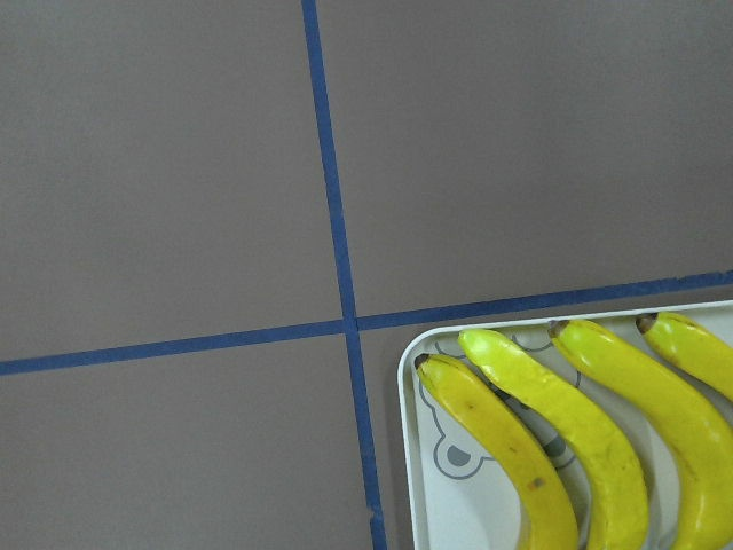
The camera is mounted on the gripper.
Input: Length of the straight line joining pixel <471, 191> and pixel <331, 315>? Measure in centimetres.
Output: About 13.3 centimetres, straight-line.
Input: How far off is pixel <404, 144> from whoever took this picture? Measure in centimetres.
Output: 37.9 centimetres from the camera.
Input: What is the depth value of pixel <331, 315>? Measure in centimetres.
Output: That's 38.1 centimetres.
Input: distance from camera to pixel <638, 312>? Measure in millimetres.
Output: Looks like 366 millimetres.
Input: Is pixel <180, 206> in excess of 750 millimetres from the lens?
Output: No.
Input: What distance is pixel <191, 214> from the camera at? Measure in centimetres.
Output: That's 38.1 centimetres.
